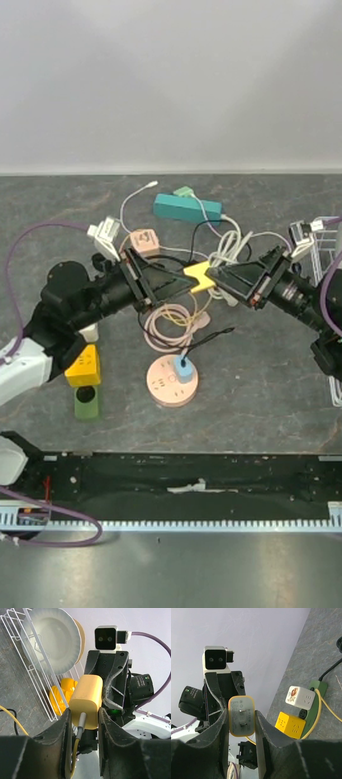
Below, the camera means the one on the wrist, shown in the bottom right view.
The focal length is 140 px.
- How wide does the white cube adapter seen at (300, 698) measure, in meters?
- 0.076 m.
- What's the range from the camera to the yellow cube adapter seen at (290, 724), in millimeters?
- 398 mm.
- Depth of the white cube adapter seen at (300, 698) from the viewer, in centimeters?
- 39.1 cm.
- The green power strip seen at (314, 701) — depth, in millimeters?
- 406 mm.
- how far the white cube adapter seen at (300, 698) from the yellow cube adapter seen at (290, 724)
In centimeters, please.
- 7.9 cm.
